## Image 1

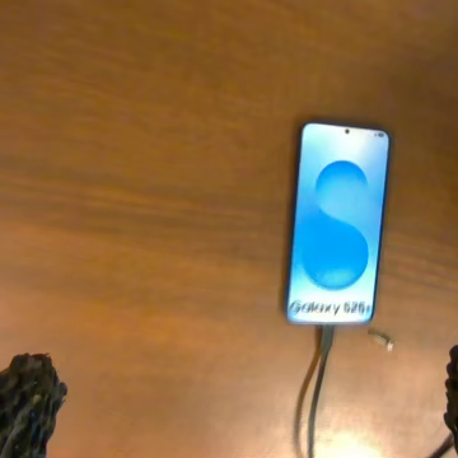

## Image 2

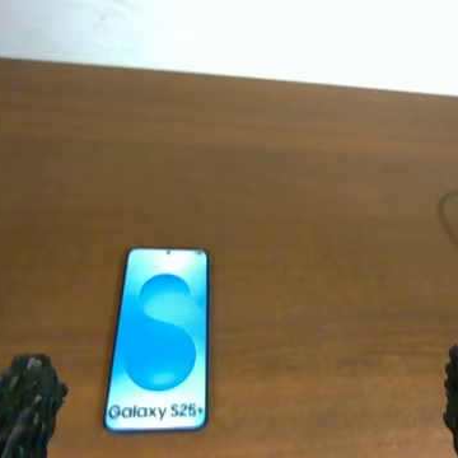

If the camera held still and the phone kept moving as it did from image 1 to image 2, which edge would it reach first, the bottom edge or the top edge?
the bottom edge

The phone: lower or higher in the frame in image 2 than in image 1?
lower

